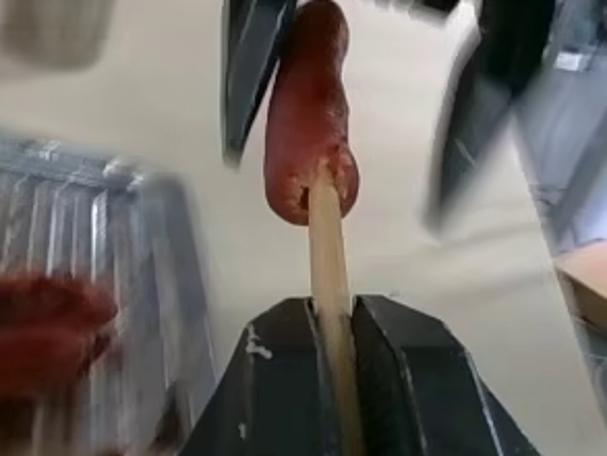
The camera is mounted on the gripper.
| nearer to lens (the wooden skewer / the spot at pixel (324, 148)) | wooden skewer |
